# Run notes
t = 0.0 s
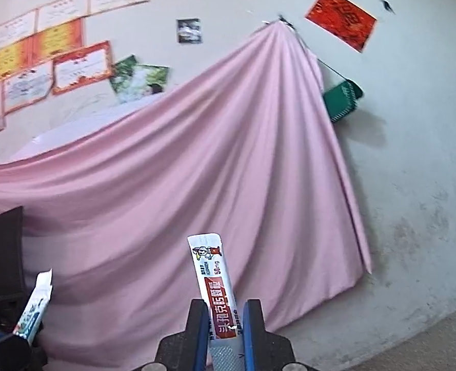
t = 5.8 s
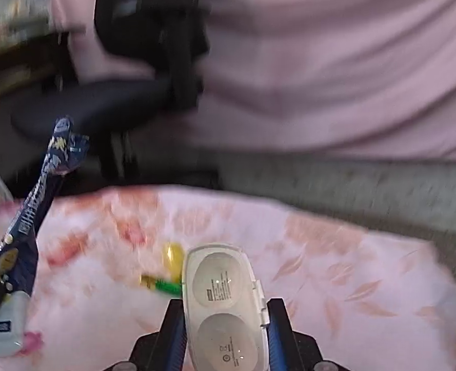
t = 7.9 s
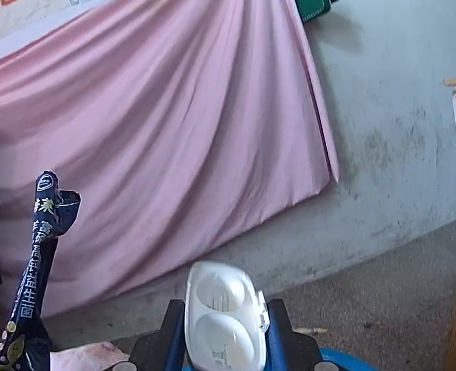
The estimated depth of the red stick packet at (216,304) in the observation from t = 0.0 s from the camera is 0.121m.
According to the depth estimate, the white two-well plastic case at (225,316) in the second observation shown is 0.111m from the camera.
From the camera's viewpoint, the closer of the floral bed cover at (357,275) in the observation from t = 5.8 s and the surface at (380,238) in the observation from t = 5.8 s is the floral bed cover at (357,275) in the observation from t = 5.8 s.
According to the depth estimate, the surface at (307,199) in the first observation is 1.149m from the camera.
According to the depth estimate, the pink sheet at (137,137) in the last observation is 1.009m from the camera.
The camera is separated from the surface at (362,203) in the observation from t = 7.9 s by 1.268m.
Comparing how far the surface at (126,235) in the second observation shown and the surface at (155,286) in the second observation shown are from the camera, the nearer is the surface at (155,286) in the second observation shown.
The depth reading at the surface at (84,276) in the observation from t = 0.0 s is 1.005m.
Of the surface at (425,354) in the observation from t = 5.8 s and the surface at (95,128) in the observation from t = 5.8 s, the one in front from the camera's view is the surface at (425,354) in the observation from t = 5.8 s.
